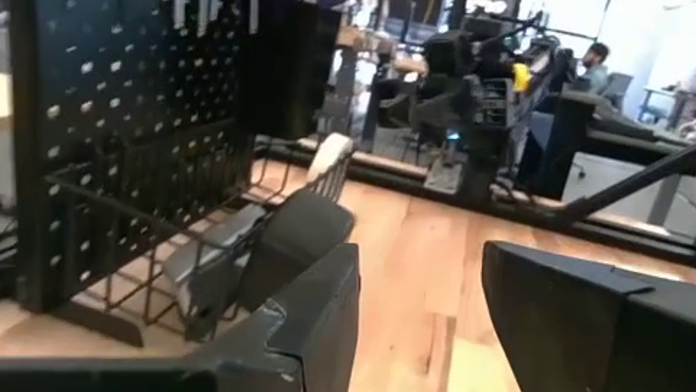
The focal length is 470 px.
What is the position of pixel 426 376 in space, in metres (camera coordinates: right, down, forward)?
(0.060, 0.138, 0.356)

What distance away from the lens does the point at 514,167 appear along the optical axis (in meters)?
0.754

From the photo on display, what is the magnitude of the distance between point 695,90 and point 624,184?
388.6 centimetres

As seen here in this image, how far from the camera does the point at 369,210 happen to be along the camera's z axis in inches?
24.76

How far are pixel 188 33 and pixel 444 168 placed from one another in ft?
1.592

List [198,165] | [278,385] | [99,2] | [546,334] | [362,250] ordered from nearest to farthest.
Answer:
[278,385], [546,334], [99,2], [198,165], [362,250]

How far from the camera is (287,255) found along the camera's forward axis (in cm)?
29.7

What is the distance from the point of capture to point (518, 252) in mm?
92

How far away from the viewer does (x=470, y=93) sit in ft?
1.740

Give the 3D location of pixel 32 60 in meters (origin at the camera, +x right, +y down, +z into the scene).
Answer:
(-0.181, -0.079, 0.280)

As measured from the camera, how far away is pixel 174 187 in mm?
441

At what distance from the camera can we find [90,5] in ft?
0.991

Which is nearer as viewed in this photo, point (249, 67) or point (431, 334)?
point (431, 334)

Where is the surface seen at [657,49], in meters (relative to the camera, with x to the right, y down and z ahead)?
(2.701, -1.274, 3.847)

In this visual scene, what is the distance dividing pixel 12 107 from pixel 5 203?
8.868ft

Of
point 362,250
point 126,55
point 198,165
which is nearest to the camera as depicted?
point 126,55

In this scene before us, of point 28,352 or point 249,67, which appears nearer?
point 28,352

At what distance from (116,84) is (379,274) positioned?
290 millimetres

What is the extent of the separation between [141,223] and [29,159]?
4.39 inches

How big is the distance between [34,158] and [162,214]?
143mm

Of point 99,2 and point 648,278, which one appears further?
point 99,2

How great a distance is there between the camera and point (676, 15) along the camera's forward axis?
12.311 ft

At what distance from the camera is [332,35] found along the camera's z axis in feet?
1.565
